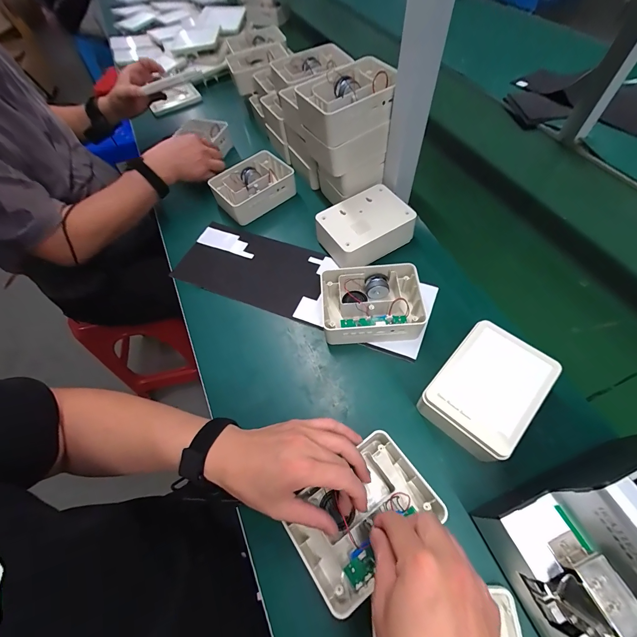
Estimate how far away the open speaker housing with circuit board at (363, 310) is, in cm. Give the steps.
Endpoints: (323, 306), (424, 306)
True size ≈ 15.1 cm
Apparent size = 424 - 323 = 101 px
Focal length ≈ 310 px
Distance from the camera = focal length · true size / apparent size = 310 · 15.1 / 101 = 46.3 cm
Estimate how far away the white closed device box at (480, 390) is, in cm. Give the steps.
Endpoints: (522, 340), (459, 444)
True size ≈ 15.1 cm
Apparent size = √((522 - 459)² + (444 - 340)²) = 122 px
Distance from the camera = focal length · true size / apparent size = 310 · 15.1 / 122 = 38.4 cm
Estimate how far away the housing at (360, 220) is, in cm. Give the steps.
Endpoints: (324, 249), (407, 205)
True size ≈ 16.0 cm
Apparent size = √((407 - 324)² + (249 - 205)²) = 94 px
Distance from the camera = focal length · true size / apparent size = 310 · 16.0 / 94 = 52.8 cm
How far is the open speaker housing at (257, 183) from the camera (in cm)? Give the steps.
Endpoints: (220, 207), (289, 166)
True size ≈ 16.1 cm
Apparent size = √((289 - 220)² + (207 - 166)²) = 80 px
Distance from the camera = focal length · true size / apparent size = 310 · 16.1 / 80 = 62.4 cm
